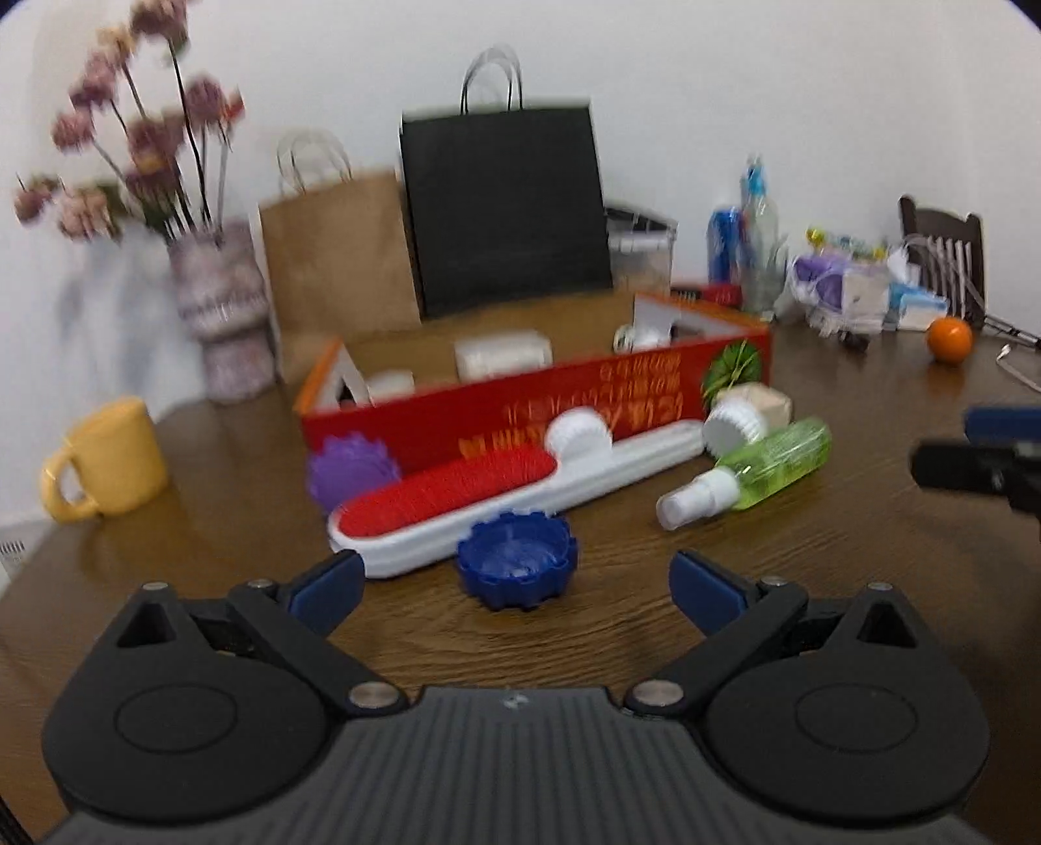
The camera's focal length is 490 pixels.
**Looking at this image, is the brown paper bag at column 334, row 238 placed to the right or the left of the red box at column 641, row 391?**
left

**Relative to the blue cap at column 514, row 561, how far left/right, up/down and forward/back is the red box at column 641, row 391, using the camera's directions? (in cm) Count right and up and forward as positive.**
8.2, 8.2, 10.4

**Which way does the brown paper bag at column 334, row 238 need to move relative to the camera to reach the red box at column 641, row 391, farther or closer?**
closer

**If the fingers spread to 10cm, is the blue cap at column 514, row 561 too wide for them?**
no

**Image-space vertical direction needed to move the white cap at column 714, row 491 onto the brown paper bag at column 334, row 238: up or down?**
up

**As the image shows it, is the brown paper bag at column 334, row 238 left or right of the white cap at column 714, row 491?**
left

**Imagine the robot picked up the brown paper bag at column 334, row 238 and placed it at the white cap at column 714, row 491. Would it have moved the object closer to the camera or farther from the camera?**
closer

